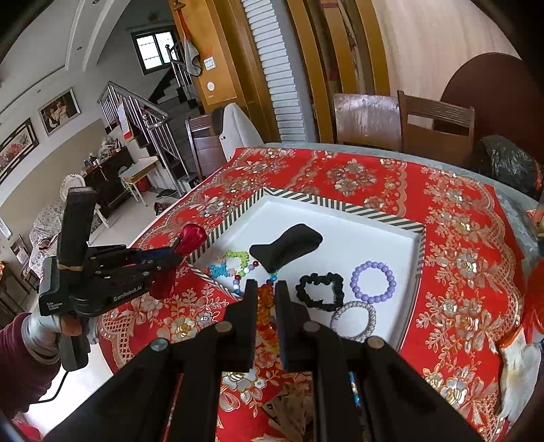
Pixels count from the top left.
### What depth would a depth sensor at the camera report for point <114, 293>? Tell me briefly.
The range from the camera to point <114, 293> is 14.1 cm.

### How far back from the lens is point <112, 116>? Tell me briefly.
The scene depth at point <112, 116> is 261.7 cm.

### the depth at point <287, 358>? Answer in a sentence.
From the viewpoint of this photo, point <287, 358> is 6.5 cm away.

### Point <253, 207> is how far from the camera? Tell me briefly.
Measured from the camera, point <253, 207> is 43.2 cm away.

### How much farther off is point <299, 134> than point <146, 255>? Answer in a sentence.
From the camera, point <299, 134> is more distant than point <146, 255> by 95.1 cm.

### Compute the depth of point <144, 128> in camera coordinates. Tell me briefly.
The camera sees point <144, 128> at a depth of 227.8 cm.

